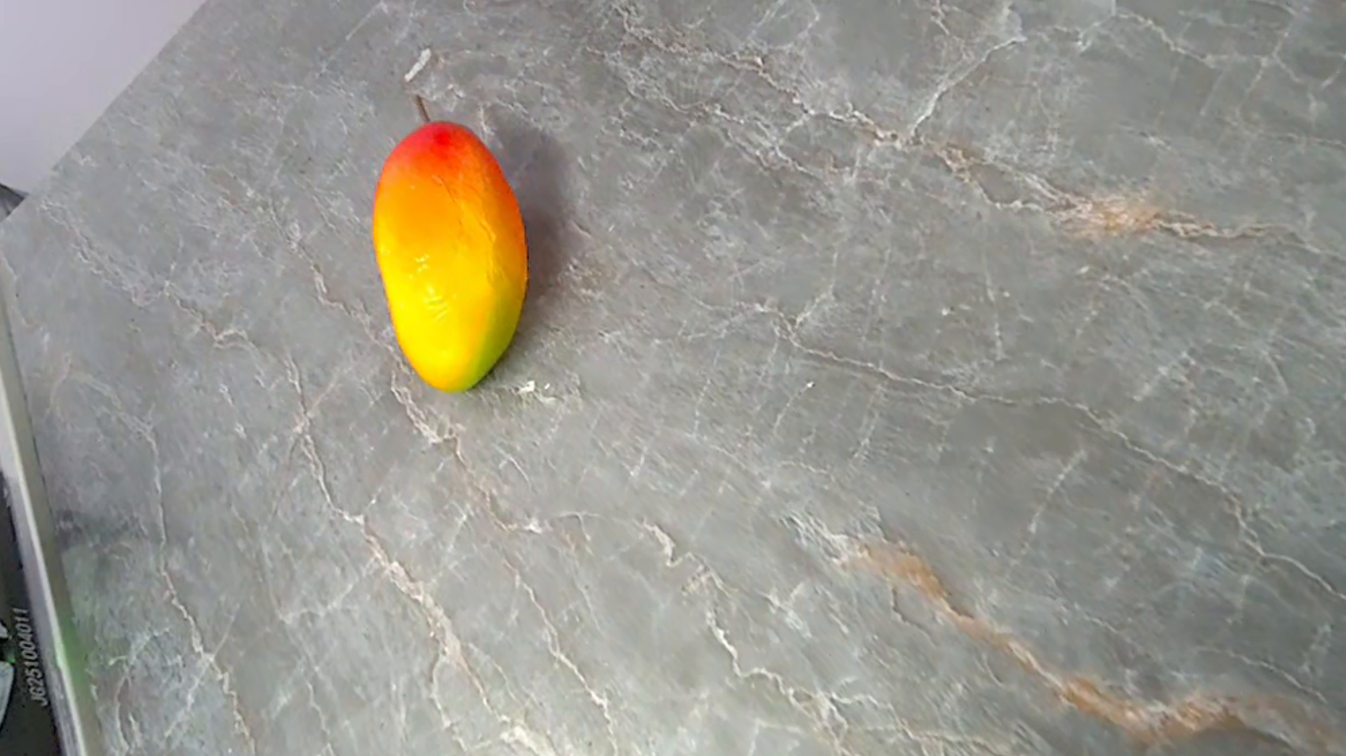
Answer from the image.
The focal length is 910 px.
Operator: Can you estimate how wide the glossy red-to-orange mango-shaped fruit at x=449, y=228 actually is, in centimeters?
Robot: ~4.5 cm
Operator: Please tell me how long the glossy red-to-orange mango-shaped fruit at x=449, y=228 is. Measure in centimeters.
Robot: ~8.0 cm
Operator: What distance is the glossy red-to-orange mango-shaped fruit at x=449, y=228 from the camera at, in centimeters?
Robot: ~27.6 cm
